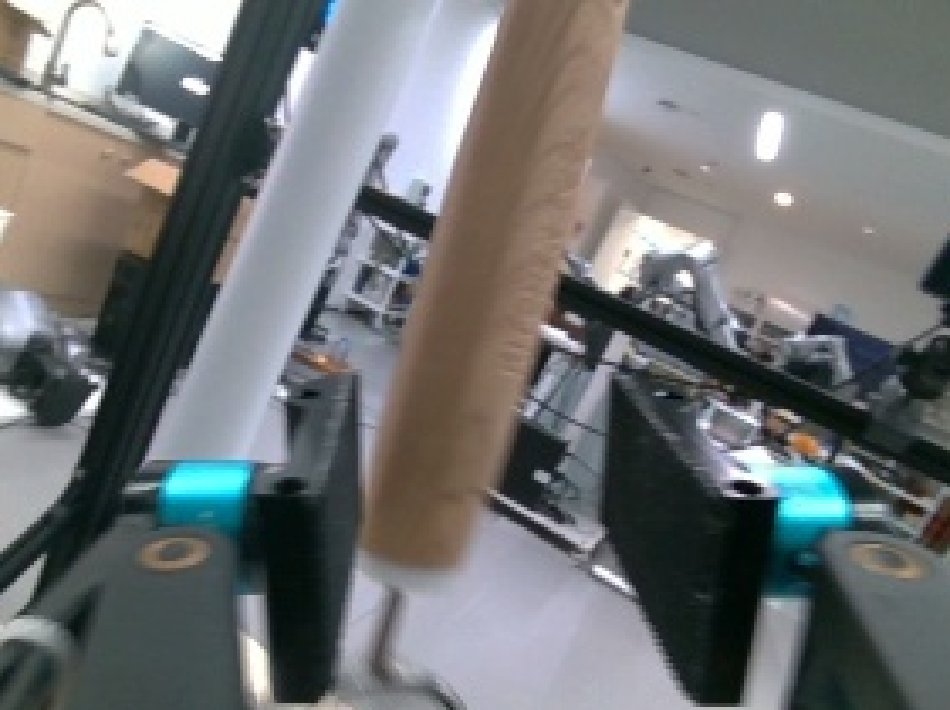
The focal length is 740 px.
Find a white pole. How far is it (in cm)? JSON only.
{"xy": [326, 204], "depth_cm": 15.0}
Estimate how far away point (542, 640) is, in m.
2.21
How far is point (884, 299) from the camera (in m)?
4.81
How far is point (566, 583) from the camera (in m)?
2.71
